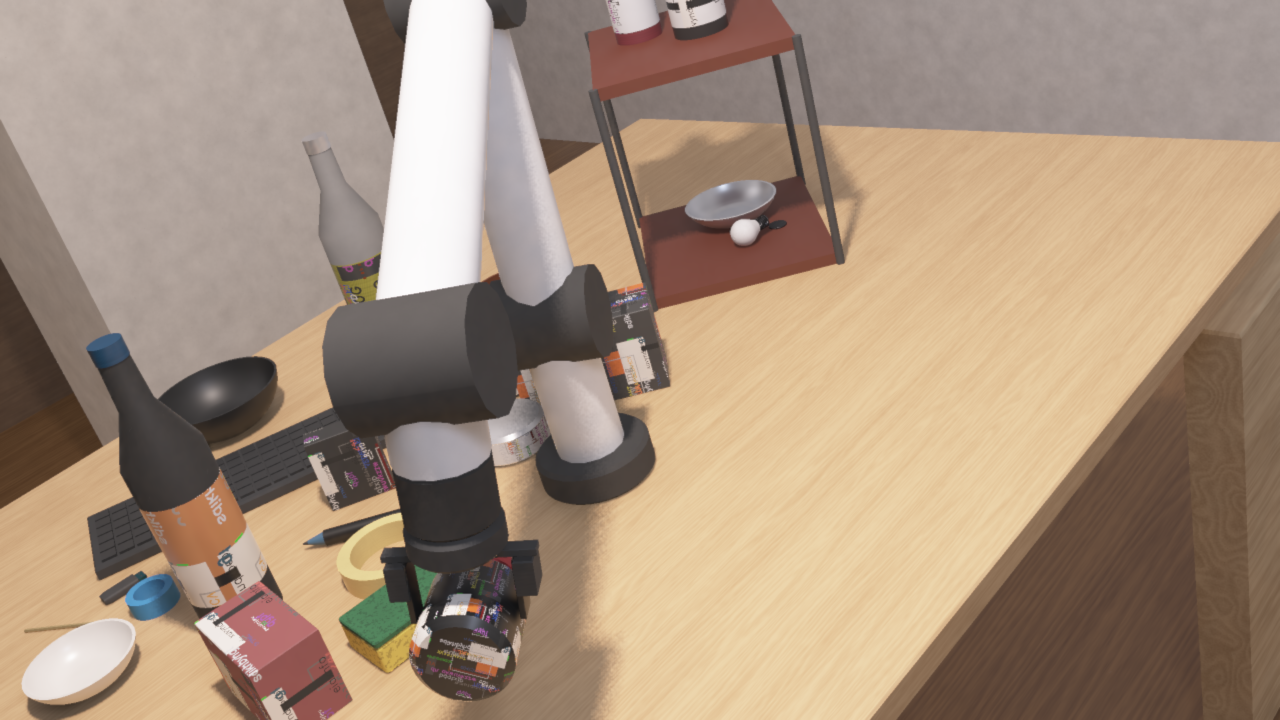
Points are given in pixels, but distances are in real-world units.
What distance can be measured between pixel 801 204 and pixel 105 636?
98.4cm

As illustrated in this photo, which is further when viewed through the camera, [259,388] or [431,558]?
[259,388]

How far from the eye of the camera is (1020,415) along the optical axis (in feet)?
3.798

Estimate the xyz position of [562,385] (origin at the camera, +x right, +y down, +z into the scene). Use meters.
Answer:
(-0.072, 0.024, 1.169)

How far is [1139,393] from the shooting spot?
1.159 meters

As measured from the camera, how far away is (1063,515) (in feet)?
7.969

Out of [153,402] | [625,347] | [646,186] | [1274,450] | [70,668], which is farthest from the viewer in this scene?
[646,186]

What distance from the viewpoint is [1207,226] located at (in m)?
1.374

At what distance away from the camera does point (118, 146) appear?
2556 millimetres

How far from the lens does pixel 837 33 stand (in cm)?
401.7

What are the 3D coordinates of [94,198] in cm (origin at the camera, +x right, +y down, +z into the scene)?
(-110.0, -32.6, 253.7)

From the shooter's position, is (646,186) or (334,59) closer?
(646,186)

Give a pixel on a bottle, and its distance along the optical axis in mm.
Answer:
(179, 488), 1091 mm

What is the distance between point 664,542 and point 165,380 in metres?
1.898

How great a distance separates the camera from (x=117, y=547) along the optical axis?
4.395 feet

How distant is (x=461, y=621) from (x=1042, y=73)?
318.7cm

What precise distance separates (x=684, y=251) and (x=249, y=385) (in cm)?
58.2

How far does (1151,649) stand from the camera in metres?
2.084
